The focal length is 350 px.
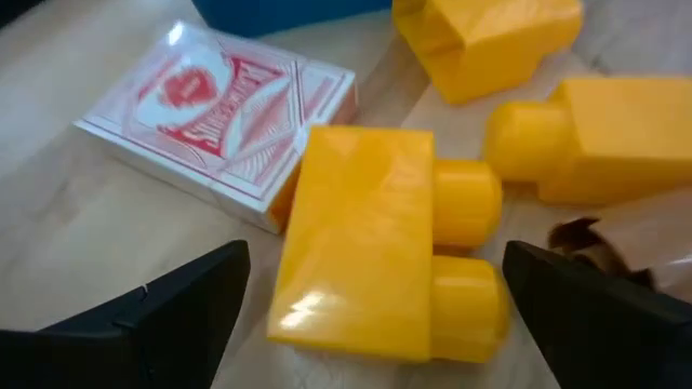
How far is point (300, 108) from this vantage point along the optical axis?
0.126 metres

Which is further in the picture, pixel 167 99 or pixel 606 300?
pixel 167 99

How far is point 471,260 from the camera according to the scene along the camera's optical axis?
9.2cm

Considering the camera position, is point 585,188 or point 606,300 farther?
point 585,188

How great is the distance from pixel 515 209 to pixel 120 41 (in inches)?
8.18

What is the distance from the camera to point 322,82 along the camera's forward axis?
13.2 centimetres

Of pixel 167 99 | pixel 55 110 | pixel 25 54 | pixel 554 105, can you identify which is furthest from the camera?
pixel 25 54

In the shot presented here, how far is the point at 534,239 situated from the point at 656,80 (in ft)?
0.198

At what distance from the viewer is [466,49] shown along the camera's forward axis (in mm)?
123

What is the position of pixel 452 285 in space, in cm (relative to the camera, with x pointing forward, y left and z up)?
(8.6, -2.6, -2.2)

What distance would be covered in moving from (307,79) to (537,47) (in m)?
0.089

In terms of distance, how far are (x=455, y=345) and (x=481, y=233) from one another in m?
0.034

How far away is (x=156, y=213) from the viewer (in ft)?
0.439

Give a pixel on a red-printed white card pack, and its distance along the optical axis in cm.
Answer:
(222, 119), 12.7 cm

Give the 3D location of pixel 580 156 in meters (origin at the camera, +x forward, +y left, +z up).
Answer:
(0.098, -0.066, 0.012)

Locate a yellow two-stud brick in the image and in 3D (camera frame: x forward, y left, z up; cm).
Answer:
(368, 254), at (8.8, -0.5, -1.4)

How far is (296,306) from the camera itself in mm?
84

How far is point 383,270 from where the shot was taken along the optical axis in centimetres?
8.5

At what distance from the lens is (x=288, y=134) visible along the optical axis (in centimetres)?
12.1
